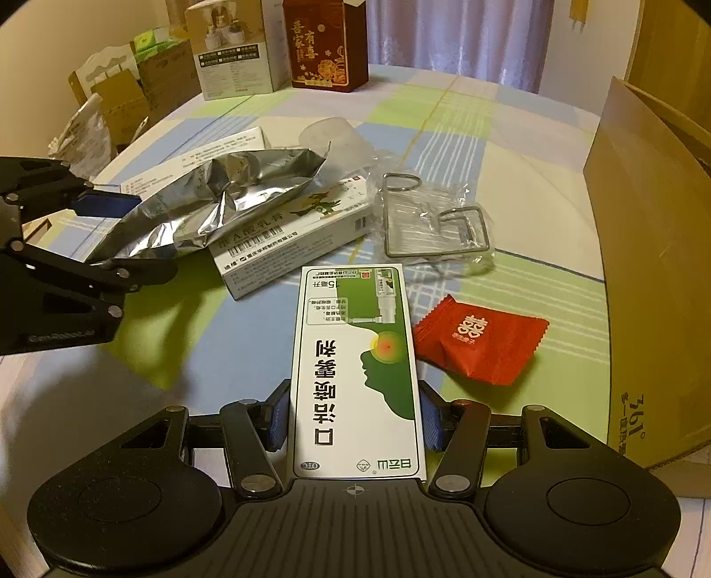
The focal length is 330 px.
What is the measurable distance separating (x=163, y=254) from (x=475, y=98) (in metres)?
0.463

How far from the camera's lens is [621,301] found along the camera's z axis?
169 mm

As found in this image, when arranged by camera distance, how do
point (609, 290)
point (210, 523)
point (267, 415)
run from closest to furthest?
point (210, 523), point (267, 415), point (609, 290)

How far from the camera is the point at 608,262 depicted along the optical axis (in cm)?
20.2

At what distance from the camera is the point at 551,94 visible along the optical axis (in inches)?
31.93

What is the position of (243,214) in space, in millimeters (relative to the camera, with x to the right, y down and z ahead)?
(-68, -59, 194)

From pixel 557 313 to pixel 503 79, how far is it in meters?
1.346

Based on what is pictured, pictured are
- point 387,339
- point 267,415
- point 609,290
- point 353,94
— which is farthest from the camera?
point 353,94

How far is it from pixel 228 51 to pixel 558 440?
22.58 inches

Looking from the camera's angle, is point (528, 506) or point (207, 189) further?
point (207, 189)

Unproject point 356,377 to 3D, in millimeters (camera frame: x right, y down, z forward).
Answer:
(1, 26, 125)

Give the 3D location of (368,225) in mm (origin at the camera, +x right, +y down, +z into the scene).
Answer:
(11, -58, 230)

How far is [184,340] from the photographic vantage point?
0.191m

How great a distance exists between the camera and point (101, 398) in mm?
167

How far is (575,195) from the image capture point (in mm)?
265

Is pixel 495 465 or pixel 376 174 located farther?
pixel 376 174

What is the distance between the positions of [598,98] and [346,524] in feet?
2.712

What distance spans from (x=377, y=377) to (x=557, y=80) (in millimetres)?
1183

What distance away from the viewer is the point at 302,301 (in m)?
0.146

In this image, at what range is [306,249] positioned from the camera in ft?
0.704

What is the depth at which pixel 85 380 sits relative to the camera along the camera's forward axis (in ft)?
0.569

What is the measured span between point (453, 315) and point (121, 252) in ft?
0.665

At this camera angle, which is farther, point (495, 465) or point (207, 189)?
point (207, 189)
